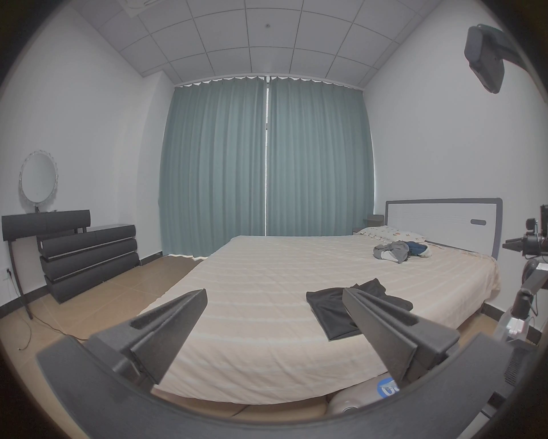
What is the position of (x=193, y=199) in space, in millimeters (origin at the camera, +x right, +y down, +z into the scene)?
(-1136, -293, 1935)

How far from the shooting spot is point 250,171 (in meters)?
1.950

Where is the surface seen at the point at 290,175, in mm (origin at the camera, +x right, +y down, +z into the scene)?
(235, -605, 1980)

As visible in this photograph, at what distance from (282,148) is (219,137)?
2.982ft

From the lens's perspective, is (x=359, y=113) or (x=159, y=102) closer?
(x=159, y=102)

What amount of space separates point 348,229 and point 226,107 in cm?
262.1

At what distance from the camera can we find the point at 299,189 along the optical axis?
2.001 meters

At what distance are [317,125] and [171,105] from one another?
2423 mm

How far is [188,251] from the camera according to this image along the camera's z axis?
2003mm

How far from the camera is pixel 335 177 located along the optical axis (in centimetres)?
200.4

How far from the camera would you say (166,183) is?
188.9cm

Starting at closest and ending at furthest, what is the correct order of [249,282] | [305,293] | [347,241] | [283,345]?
[283,345]
[305,293]
[249,282]
[347,241]

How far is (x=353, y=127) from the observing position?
1.946 m

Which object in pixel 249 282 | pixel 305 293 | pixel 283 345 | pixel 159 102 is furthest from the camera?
pixel 159 102

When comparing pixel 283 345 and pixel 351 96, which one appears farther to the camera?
pixel 351 96

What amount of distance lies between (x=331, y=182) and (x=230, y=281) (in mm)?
1915

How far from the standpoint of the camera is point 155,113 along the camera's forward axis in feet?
4.979

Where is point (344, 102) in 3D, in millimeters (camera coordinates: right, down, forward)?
(1184, -1946, 1916)

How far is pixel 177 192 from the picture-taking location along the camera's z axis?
191.3 cm

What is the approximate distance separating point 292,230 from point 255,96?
83.06 inches

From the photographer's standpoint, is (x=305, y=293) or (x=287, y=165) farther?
(x=287, y=165)

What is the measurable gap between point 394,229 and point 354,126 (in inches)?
66.20

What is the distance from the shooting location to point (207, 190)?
1938 mm
